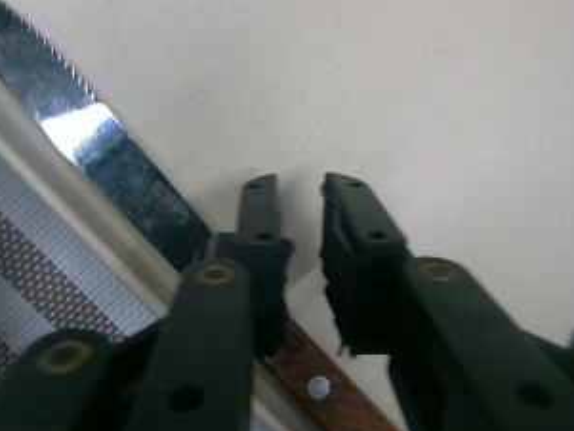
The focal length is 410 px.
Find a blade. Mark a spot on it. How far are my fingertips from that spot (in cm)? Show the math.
Where the fingertips would meet: at (310, 250), depth ≈ 11.2 cm
Blade: at (77, 121), depth ≈ 10.6 cm
Ahead = object depth − fingertip depth = 10.6 − 11.2 = -0.6 cm
Right of the fingertips ≈ -6.1 cm
Down from the fingertips ≈ -3.4 cm
Total distance = √(ahead² + right² + down²) = √((-0.6)² + (-6.1)² + (-3.4)²) = 7.0 cm
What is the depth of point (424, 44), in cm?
12.2
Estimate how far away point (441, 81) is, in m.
0.123
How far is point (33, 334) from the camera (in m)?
0.108
